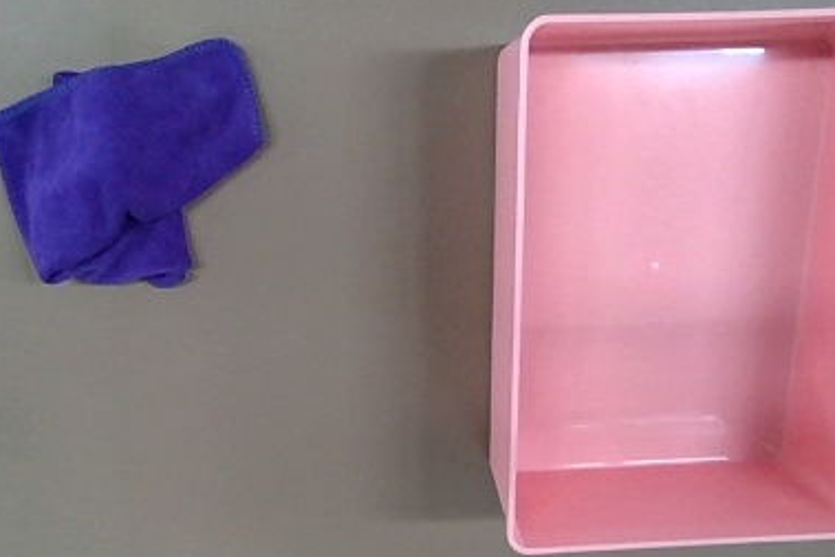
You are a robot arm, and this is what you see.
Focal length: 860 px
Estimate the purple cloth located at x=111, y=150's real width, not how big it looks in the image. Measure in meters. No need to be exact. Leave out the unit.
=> 0.17
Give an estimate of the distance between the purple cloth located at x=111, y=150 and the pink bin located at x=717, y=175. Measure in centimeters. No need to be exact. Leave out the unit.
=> 40
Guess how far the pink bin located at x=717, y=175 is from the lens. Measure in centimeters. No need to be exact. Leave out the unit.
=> 57
